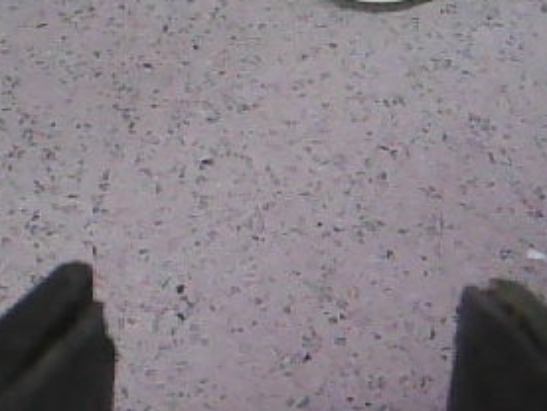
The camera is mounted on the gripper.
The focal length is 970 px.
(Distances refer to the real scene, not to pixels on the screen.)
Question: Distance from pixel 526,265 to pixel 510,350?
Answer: It's about 18.7 cm.

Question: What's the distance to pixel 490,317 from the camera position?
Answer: Pixel 490,317 sits about 10.7 cm away.

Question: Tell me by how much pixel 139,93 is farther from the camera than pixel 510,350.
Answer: It's 20.1 cm deeper.

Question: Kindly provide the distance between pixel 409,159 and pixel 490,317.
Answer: They're about 19.3 cm apart.

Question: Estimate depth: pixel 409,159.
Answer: Maybe 29.7 cm.

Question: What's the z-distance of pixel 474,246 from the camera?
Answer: It's about 28.5 cm away.

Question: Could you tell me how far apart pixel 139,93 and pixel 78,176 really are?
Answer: Best guess: 3.4 cm.

